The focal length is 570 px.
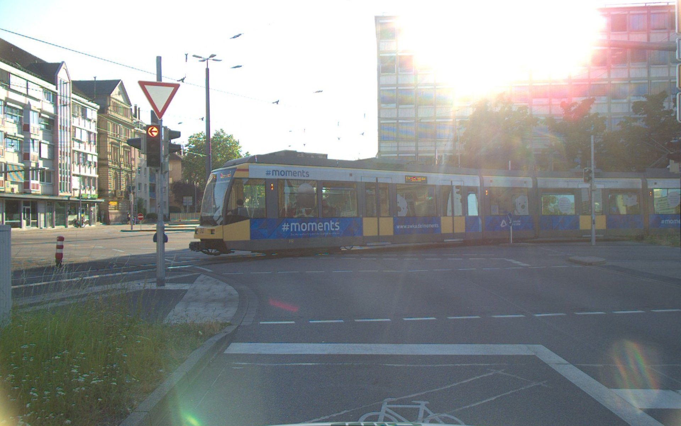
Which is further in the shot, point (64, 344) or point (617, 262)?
point (617, 262)

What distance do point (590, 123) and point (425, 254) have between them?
33115 mm

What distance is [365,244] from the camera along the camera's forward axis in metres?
21.3

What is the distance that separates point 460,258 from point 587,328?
10.9 meters

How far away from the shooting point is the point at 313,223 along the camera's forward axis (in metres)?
19.7

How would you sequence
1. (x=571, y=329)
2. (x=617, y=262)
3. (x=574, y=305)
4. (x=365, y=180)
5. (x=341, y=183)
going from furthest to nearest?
(x=341, y=183), (x=365, y=180), (x=617, y=262), (x=574, y=305), (x=571, y=329)

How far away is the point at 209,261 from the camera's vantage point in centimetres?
1779

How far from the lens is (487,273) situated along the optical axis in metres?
14.3

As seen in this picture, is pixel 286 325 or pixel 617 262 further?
pixel 617 262

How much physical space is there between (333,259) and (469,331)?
11.0m

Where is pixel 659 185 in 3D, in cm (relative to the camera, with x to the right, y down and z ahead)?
(1586, -116, 2897)

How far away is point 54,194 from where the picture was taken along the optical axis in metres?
69.4

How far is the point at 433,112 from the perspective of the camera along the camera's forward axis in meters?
55.1

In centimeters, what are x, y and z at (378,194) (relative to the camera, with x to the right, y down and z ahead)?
(128, -55, 2241)

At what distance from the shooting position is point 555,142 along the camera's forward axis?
4791cm

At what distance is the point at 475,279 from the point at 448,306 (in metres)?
3.96

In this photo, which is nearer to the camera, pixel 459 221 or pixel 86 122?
pixel 459 221

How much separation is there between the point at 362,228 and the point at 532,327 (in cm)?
1353

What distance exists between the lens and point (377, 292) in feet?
36.6

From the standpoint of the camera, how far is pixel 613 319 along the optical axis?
8274 millimetres

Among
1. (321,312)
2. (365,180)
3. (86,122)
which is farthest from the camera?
(86,122)

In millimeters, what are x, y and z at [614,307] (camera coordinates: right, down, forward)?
(4394, 1524, 9367)

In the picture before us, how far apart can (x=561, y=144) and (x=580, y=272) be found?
3634cm
